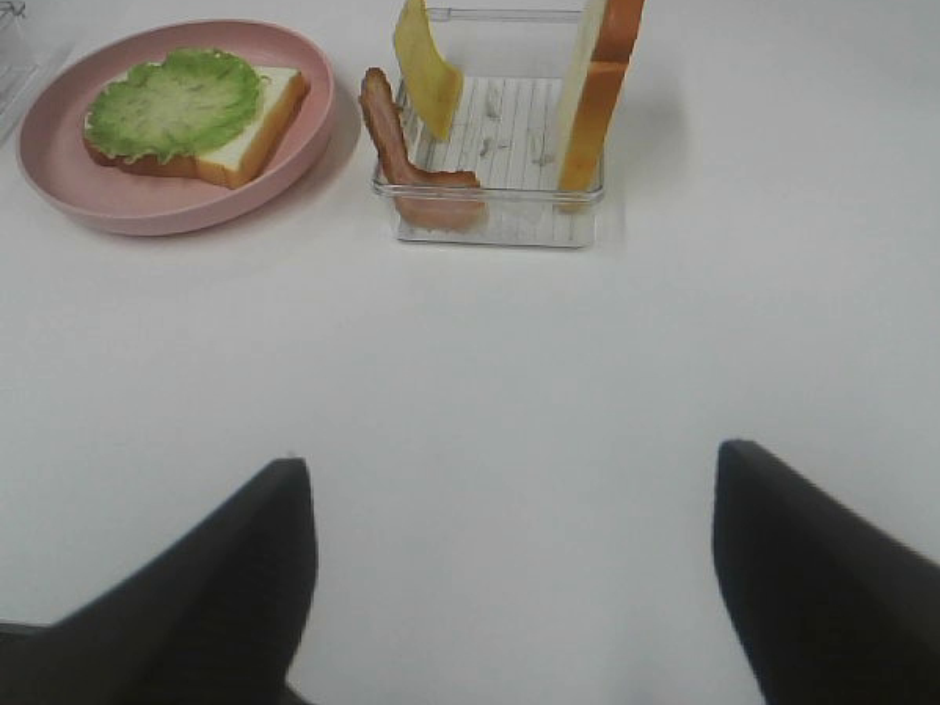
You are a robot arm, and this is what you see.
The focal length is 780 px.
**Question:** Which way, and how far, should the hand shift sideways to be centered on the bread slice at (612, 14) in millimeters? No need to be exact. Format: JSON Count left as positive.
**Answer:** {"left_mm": -62}

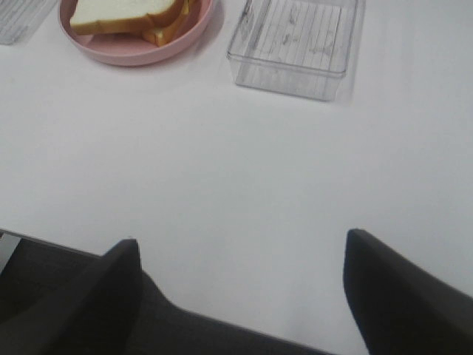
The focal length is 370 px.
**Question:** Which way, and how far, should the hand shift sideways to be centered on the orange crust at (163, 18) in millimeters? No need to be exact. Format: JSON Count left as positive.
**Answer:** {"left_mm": 80}

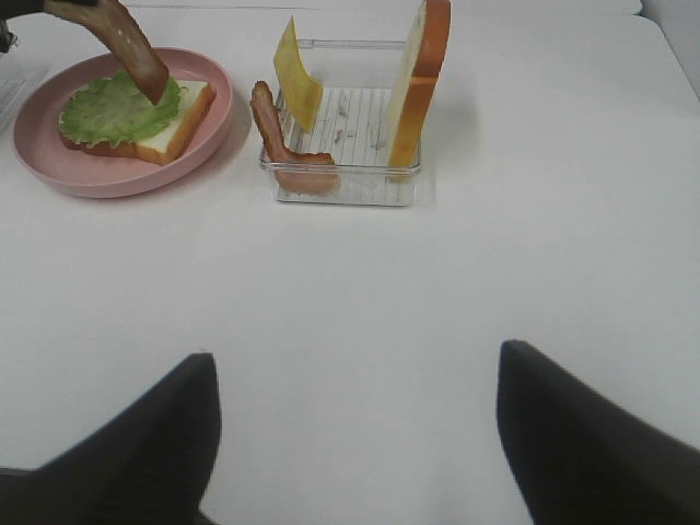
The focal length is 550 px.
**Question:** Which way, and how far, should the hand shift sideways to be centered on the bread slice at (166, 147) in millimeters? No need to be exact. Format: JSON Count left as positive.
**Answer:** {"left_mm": 158}

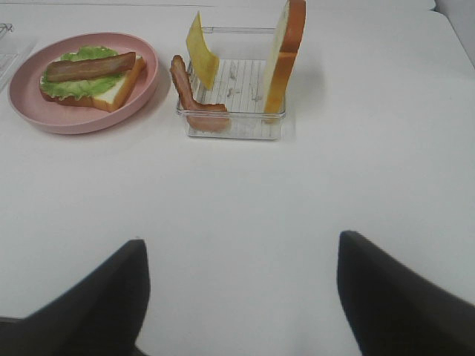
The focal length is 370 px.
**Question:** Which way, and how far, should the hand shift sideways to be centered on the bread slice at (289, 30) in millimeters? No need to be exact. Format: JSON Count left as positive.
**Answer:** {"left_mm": -63}

